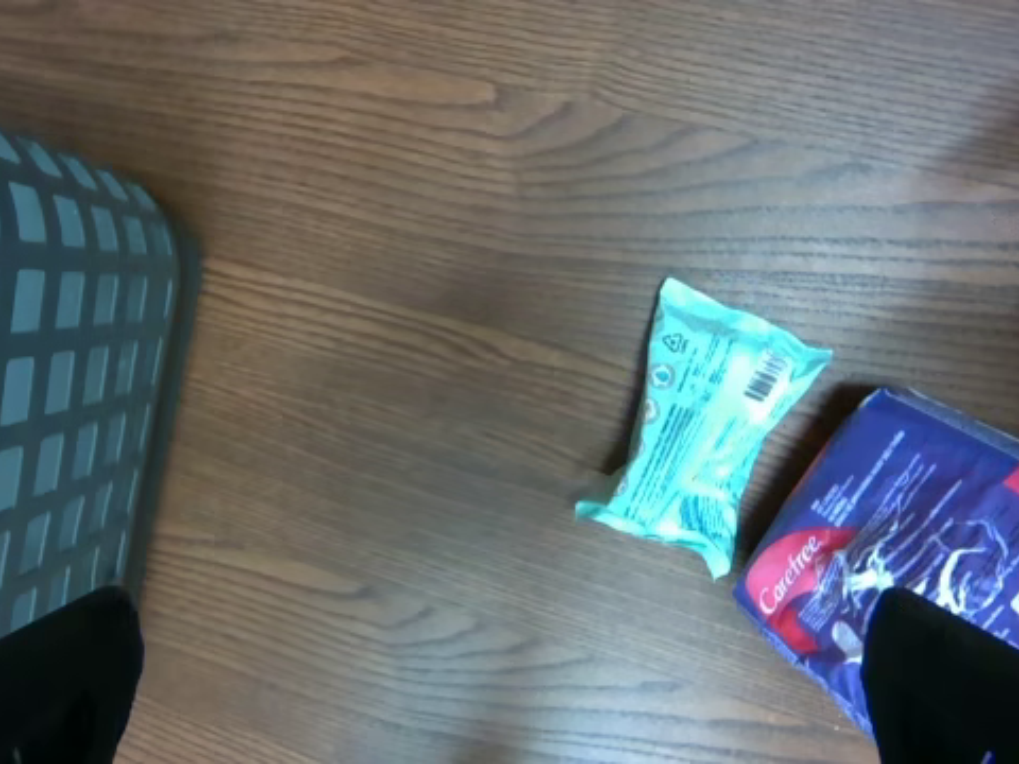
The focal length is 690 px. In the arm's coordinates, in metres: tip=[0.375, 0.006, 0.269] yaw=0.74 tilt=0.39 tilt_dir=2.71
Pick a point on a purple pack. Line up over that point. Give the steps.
Purple pack: pixel (937, 510)
Going straight down, the gripper lands at: (568, 398)
Error right in the image ≈ 0.144 m
Error up in the image ≈ -0.028 m
Image right, in the arm's axes = (cos(yaw), sin(yaw)) = (cos(0.74), sin(0.74)) = (0.738, 0.674)
Image up, in the arm's axes = (-sin(yaw), cos(yaw)) = (-0.674, 0.738)
Move = error right × image right + error up × image up = 0.144 × (0.738, 0.674) + (-0.028) × (-0.674, 0.738) = (0.125, 0.076) m
Target = tip + move = (0.375, 0.006) + (0.125, 0.076) = (0.500, 0.082) m
Distance to move = √(0.125² + 0.076²) = 0.146 m
Already lined up (within 0.02 m)? 0.146 ≥ 0.02, so no
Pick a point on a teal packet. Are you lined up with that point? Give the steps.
Teal packet: pixel (733, 370)
Going straight down, the gripper lands at: (568, 398)
Error right in the image ≈ 0.078 m
Error up in the image ≈ 0.019 m
Image right, in the arm's axes = (cos(yaw), sin(yaw)) = (cos(0.74), sin(0.74)) = (0.738, 0.674)
Image up, in the arm's axes = (-sin(yaw), cos(yaw)) = (-0.674, 0.738)
Move = error right × image right + error up × image up = 0.078 × (0.738, 0.674) + 0.019 × (-0.674, 0.738) = (0.045, 0.067) m
Target = tip + move = (0.375, 0.006) + (0.045, 0.067) = (0.420, 0.073) m
Distance to move = √(0.045² + 0.067²) = 0.081 m
Lined up (within 0.02 m)? 0.081 ≥ 0.02, so no
